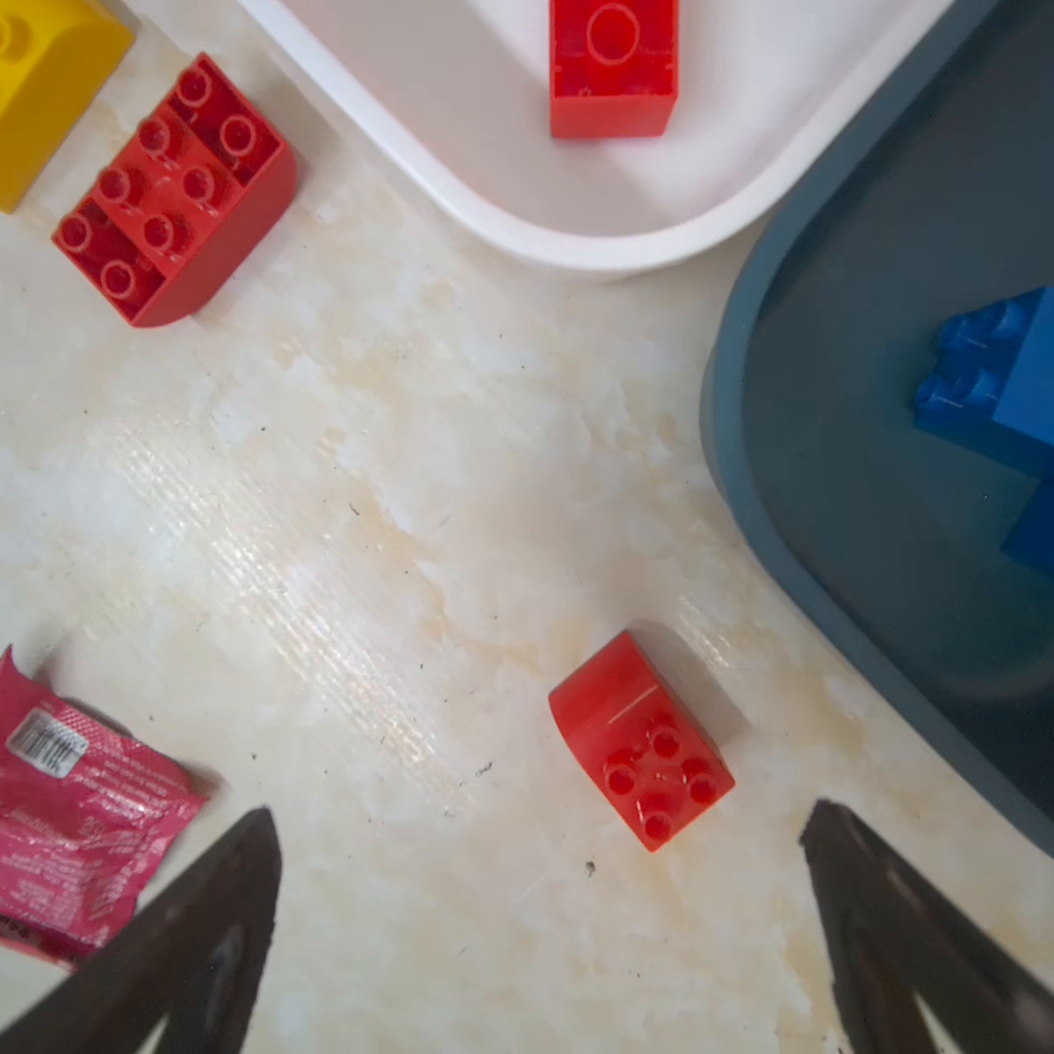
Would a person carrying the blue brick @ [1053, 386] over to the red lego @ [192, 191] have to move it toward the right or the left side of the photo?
left
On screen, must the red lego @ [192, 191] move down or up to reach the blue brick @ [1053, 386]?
down
